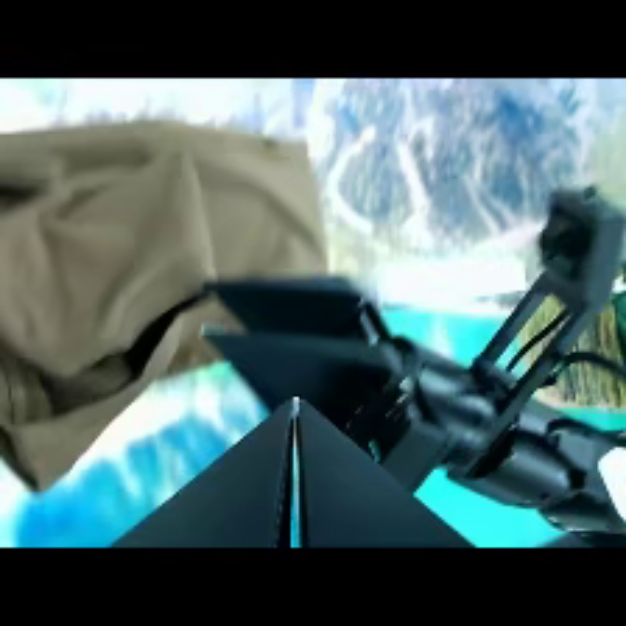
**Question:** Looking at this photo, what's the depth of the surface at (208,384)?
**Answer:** Estimated at 55.0 cm.

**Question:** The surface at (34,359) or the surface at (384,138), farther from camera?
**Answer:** The more distant is the surface at (384,138).

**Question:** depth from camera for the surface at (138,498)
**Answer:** Around 50.2 cm.

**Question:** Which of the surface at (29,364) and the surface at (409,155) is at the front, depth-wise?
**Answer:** Going with the surface at (29,364).

